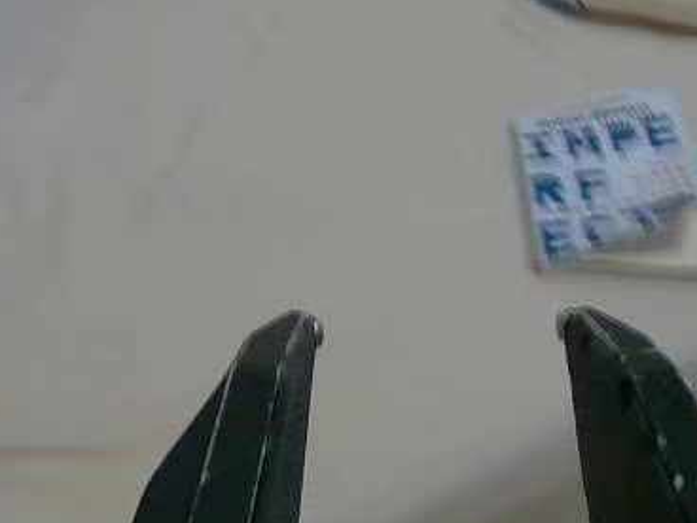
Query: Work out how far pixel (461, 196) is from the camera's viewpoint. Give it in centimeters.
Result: 65.2 cm.
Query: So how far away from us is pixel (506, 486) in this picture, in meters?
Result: 0.506 m.
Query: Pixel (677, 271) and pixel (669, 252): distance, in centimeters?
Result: 1.6 cm.
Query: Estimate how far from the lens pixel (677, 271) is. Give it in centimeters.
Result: 59.1 cm.
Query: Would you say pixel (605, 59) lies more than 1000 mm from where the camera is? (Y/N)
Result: N.
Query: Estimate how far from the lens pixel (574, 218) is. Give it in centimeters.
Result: 61.5 cm.
